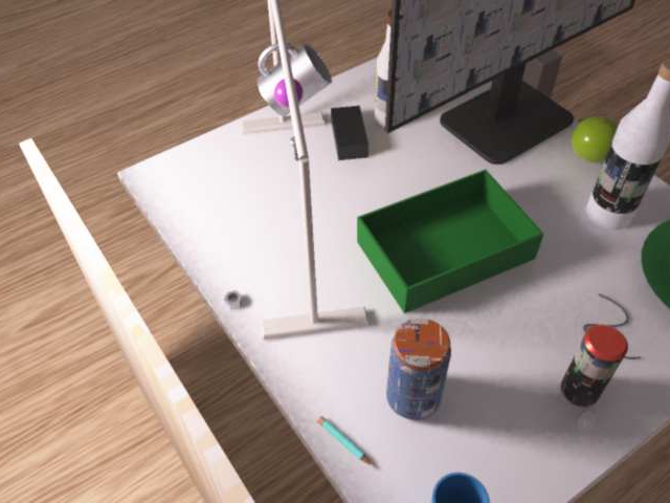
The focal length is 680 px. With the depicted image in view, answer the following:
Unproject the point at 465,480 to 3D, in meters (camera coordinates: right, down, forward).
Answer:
(0.156, 0.274, 0.822)

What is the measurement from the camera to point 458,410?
3.121ft

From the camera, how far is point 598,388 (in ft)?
2.97

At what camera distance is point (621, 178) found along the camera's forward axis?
1.07 metres

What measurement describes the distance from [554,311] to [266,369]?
17.59 inches

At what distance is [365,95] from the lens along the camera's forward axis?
54.79 inches

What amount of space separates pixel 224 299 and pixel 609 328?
0.55 m

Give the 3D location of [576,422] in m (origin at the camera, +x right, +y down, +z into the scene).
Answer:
(0.329, 0.233, 0.938)

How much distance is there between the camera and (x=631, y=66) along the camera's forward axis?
2.53m

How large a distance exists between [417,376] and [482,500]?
162 millimetres

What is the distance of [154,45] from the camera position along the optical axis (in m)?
2.66

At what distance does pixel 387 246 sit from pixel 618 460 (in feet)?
1.52

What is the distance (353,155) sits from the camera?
126.7 centimetres

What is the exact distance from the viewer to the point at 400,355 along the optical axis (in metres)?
0.84

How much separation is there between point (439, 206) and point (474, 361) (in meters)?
0.29

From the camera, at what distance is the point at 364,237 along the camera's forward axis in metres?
1.10

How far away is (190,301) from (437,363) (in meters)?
1.18

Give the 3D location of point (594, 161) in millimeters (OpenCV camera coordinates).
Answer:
(465, -161, 1235)
